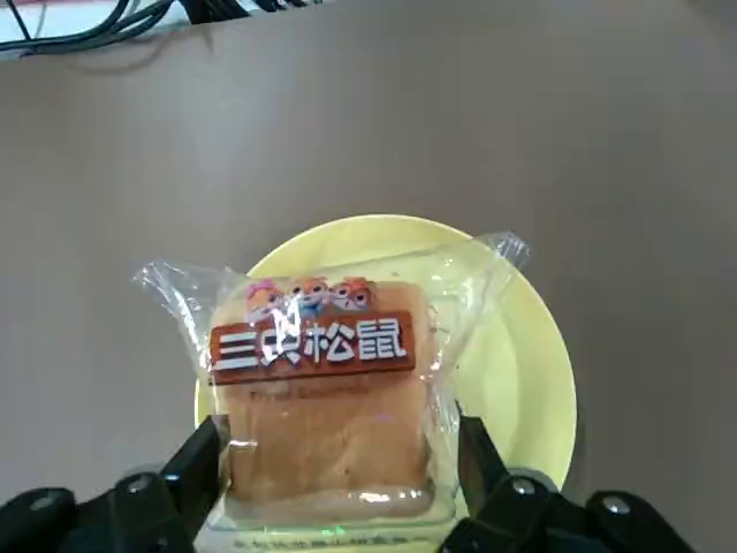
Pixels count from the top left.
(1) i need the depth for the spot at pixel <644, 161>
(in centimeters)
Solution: Approx. 25 cm
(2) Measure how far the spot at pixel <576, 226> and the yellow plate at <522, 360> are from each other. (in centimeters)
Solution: Approx. 8 cm
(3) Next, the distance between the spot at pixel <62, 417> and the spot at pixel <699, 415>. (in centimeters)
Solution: Approx. 34 cm
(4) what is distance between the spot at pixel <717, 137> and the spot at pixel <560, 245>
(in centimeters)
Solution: Approx. 11 cm
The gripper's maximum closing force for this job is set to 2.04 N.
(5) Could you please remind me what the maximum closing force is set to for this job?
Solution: The maximum closing force is set to 2.04 N.
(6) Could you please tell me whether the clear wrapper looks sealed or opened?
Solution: The clear wrapper looks sealed.
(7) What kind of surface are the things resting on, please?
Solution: A plain grey-brown tabletop
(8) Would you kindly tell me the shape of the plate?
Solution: Round
